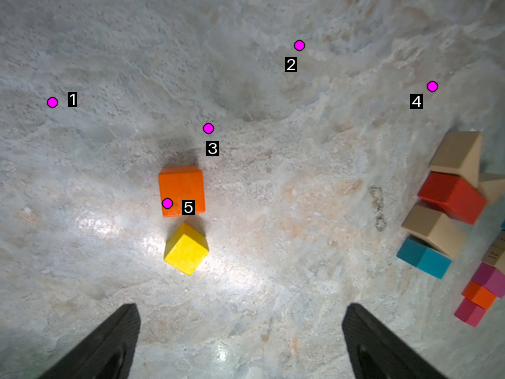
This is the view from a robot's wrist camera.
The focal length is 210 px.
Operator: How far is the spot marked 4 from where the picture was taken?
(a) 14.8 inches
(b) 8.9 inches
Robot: b
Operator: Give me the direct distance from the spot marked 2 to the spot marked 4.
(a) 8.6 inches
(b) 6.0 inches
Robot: b
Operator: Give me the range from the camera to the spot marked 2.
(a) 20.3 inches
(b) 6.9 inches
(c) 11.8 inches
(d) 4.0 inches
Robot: b
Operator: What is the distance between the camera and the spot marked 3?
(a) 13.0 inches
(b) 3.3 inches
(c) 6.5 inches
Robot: c
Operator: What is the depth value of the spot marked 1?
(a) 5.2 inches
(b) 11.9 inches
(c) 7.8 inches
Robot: a
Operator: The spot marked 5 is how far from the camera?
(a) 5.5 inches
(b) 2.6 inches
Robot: a
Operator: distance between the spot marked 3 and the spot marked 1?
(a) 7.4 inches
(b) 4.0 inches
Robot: b
